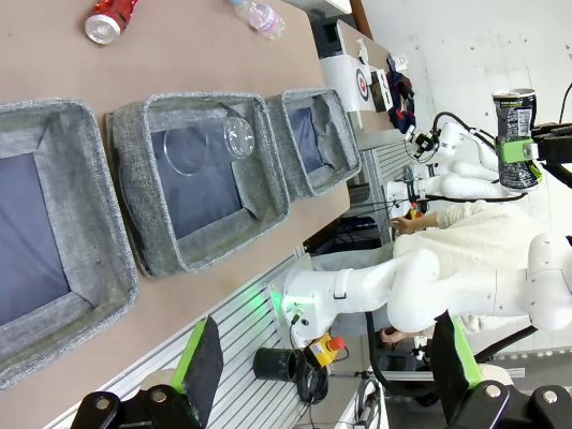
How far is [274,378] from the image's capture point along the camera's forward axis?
87.1 centimetres

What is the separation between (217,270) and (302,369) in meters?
0.502

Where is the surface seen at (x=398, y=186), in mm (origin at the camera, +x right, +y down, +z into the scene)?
(598, -154, 2009)

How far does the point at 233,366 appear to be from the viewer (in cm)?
81.8

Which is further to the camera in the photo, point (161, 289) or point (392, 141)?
point (392, 141)

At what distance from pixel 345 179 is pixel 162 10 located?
533 mm

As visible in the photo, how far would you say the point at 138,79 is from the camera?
0.511 m

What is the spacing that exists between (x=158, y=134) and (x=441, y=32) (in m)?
3.294

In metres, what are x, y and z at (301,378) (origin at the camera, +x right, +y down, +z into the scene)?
(0.037, 0.437, 0.980)

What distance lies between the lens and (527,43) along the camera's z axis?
8.648ft

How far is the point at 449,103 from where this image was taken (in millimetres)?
3162

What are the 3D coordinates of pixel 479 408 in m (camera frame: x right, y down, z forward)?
(0.052, 0.052, 0.087)

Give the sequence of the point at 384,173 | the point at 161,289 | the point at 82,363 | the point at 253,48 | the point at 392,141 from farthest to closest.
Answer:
1. the point at 392,141
2. the point at 384,173
3. the point at 253,48
4. the point at 161,289
5. the point at 82,363

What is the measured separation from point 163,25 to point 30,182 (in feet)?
1.132

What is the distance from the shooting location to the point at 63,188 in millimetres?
388

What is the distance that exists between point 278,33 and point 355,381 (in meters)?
1.028

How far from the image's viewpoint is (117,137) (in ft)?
1.428

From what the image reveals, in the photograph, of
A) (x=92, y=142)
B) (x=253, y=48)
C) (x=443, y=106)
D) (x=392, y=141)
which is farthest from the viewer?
(x=443, y=106)

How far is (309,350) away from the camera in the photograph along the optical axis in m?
1.050

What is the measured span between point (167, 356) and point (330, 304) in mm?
445

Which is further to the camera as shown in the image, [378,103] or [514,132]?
[378,103]

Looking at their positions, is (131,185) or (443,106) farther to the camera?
(443,106)

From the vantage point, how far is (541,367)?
9.871 ft
